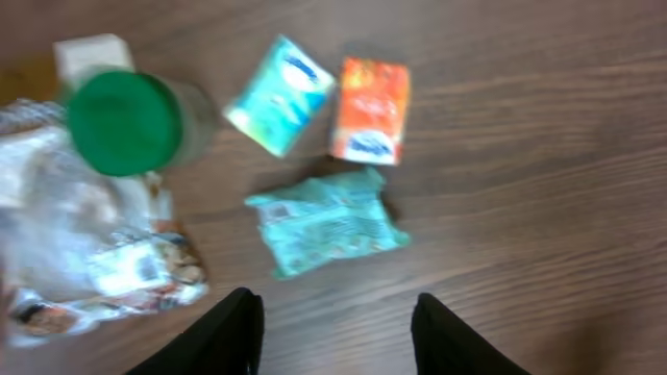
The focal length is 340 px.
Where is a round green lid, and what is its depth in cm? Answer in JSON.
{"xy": [123, 114], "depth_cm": 19.8}
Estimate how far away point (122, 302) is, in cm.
28.6
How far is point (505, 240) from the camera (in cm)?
30.6
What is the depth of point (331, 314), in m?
0.324
